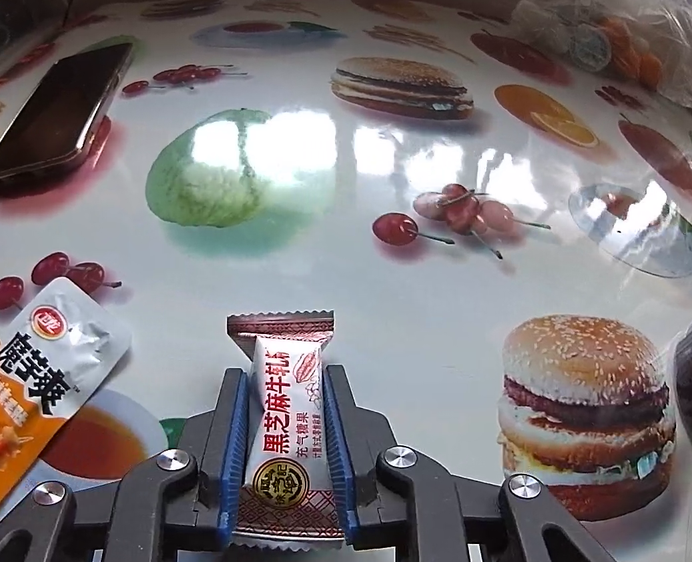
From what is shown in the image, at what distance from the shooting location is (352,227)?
16.9 centimetres

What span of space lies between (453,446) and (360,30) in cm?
31.8

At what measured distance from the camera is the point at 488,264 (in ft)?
0.539

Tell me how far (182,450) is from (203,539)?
0.024m

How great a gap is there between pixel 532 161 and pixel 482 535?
7.88 inches

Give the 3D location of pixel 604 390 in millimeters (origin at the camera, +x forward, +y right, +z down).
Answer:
(135, 104, 42)

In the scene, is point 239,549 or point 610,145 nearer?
point 239,549

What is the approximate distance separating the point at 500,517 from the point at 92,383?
0.129 meters

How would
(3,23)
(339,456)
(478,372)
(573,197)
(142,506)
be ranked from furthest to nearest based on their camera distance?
(3,23) → (573,197) → (478,372) → (339,456) → (142,506)

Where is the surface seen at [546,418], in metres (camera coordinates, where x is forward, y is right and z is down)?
(0.128, 0.073, 0.048)

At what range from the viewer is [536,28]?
31.7cm

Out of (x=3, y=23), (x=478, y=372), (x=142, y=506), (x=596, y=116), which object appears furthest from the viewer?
(x=3, y=23)

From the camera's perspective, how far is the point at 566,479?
0.116 meters

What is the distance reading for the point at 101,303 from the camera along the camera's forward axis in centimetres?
13.8

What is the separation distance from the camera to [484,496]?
0.245ft

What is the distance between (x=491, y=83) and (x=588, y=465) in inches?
9.94

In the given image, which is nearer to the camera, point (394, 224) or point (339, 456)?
point (339, 456)

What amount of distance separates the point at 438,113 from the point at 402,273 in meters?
0.124

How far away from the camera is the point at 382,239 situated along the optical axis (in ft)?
0.546

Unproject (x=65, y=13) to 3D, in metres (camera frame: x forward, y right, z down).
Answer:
(0.344, -0.338, -0.344)

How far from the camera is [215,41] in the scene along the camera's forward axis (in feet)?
0.909

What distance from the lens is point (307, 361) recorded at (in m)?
0.116
